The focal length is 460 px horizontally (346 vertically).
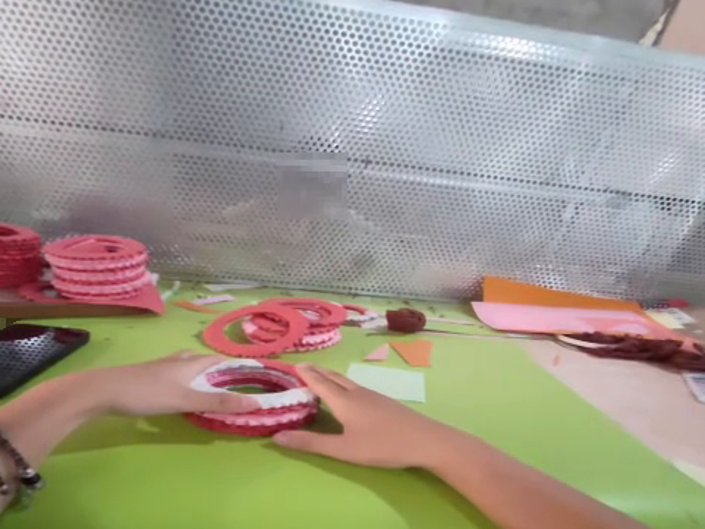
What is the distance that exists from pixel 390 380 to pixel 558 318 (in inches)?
16.68

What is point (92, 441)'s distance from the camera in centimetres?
25.9

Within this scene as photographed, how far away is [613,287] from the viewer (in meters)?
0.97

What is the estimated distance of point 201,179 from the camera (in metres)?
1.11

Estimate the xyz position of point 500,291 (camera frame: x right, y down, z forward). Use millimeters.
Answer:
(261, 72, 862)

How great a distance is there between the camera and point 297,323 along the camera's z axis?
1.669ft

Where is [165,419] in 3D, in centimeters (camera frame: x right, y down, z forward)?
(-13.6, 14.6, 30.3)

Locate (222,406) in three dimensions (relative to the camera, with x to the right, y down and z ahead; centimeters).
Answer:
(-8.6, 12.2, 27.9)

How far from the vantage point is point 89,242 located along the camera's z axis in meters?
0.60

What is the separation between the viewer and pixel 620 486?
30.4 centimetres

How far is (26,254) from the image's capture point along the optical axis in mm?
578

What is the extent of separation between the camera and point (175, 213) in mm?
1150

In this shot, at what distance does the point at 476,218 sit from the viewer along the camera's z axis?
3.258 feet
